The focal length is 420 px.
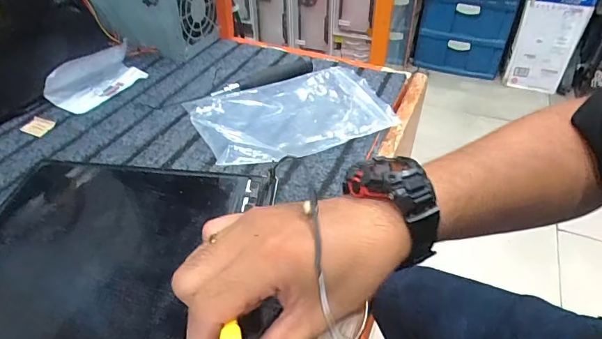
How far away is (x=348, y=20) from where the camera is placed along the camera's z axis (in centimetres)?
100.8

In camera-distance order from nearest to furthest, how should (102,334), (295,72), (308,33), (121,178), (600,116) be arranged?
(102,334)
(600,116)
(121,178)
(295,72)
(308,33)

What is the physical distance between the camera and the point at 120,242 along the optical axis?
0.31 meters

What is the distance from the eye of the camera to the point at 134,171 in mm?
363

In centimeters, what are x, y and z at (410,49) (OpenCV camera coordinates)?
(56.4, -61.8, 217.3)

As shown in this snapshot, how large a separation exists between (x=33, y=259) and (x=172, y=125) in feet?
0.59

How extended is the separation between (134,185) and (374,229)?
21.3 centimetres

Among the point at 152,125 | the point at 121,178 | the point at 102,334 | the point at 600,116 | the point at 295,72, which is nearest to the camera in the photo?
the point at 102,334

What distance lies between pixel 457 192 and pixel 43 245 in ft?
0.96

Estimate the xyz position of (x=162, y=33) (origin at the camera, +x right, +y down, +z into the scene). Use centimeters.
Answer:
(-17.3, -17.1, 52.9)

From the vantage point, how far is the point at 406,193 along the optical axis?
0.804 feet

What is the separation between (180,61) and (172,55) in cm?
1.5

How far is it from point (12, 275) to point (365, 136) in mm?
306

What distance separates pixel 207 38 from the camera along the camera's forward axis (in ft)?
1.86

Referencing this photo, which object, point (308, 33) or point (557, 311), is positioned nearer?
point (557, 311)

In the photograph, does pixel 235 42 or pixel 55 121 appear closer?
pixel 55 121

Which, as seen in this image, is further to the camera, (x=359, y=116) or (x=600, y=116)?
(x=359, y=116)

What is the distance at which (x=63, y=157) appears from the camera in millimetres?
387

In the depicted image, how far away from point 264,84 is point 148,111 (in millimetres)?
130

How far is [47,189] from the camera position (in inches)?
13.74

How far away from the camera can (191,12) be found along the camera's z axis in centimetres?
52.6

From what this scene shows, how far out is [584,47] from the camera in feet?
6.18

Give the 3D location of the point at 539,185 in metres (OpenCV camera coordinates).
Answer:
(0.169, 0.012, 0.300)
